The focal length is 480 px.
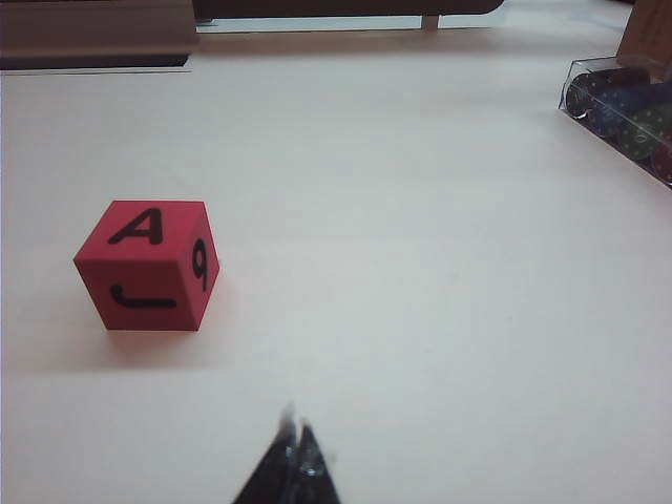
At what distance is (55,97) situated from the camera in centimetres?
52.2

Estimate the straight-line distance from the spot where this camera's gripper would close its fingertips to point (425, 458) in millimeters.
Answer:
131

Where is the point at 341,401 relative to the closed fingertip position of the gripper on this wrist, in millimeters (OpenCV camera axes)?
(9, 35, 133)

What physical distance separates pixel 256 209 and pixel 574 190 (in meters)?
0.244

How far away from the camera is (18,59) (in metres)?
0.623

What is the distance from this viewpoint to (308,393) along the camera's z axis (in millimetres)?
232

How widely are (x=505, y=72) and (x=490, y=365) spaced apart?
0.439 meters

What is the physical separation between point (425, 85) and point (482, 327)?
14.18 inches

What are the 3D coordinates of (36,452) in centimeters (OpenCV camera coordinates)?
(-13.4, 8.8, 20.9)

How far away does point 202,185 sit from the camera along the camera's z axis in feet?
1.249

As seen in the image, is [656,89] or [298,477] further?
[656,89]

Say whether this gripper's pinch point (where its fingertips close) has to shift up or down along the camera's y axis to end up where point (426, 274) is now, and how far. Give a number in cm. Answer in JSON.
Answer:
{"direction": "up", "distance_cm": 2.2}

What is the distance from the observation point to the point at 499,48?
2.089 ft

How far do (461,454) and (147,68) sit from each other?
1.868ft

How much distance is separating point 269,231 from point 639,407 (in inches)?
9.30

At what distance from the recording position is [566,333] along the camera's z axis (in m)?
0.261

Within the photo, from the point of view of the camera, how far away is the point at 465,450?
0.209 meters

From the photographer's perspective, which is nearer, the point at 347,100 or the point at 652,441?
the point at 652,441

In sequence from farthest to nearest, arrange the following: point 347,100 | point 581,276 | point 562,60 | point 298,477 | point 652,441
point 562,60
point 347,100
point 581,276
point 652,441
point 298,477

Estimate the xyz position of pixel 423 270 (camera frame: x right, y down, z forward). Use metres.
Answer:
(0.052, 0.013, 0.301)

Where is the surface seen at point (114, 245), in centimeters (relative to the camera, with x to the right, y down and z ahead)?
(-11.4, -0.3, 24.0)

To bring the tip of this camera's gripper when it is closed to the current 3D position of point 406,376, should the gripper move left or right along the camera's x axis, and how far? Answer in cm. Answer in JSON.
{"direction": "right", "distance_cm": 4.1}

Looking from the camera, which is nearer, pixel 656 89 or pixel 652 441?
pixel 652 441

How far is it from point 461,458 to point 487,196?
0.214 metres

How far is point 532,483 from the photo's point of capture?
0.651ft

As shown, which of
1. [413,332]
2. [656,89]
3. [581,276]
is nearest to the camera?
[413,332]

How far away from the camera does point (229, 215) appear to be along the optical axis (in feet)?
1.143
